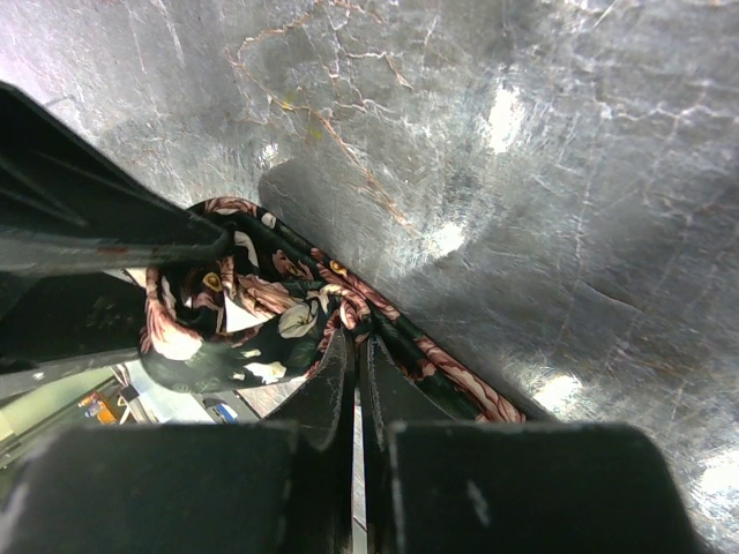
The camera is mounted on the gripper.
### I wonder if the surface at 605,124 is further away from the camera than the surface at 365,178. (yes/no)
no

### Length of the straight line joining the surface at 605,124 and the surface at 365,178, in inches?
approximately 2.4 inches

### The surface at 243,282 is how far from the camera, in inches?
approximately 5.8 inches

